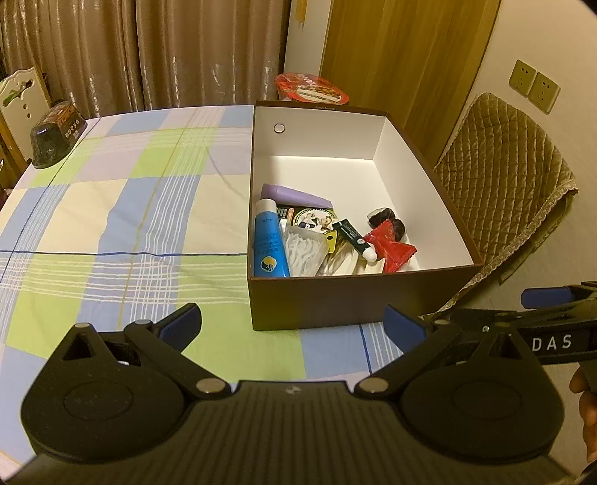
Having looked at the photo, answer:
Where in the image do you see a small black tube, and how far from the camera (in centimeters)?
[353, 239], 35.4 centimeters

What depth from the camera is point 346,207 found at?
1.469 feet

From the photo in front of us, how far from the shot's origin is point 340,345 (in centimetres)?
30.3

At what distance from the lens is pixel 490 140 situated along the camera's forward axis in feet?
1.91

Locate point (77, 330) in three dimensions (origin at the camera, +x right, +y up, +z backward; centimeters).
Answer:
(-7.5, -3.2, -7.1)

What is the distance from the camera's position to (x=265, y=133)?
1.559 feet

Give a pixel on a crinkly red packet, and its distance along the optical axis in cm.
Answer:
(392, 246), 34.3 cm

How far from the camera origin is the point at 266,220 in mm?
334

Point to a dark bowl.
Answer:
(56, 134)

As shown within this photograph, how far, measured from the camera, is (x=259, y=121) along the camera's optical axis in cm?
45.3

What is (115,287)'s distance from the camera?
1.028 ft

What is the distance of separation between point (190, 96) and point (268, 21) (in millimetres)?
630

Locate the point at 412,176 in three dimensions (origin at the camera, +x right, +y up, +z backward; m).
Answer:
(0.184, 0.095, -0.395)

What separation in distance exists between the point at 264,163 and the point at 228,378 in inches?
14.46

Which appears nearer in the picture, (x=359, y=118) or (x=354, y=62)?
(x=359, y=118)

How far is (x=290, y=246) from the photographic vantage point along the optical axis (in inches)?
13.54

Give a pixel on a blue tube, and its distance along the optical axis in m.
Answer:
(269, 243), 0.318 m

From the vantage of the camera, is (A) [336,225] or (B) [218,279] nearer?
(B) [218,279]

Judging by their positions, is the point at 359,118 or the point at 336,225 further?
the point at 359,118

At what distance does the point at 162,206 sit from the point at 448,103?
2.847 feet

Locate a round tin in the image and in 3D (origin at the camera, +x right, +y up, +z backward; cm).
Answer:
(315, 221), at (3.3, 2.5, -40.1)

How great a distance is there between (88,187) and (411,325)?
0.56m

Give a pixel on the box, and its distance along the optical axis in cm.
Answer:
(358, 299), 26.0 cm
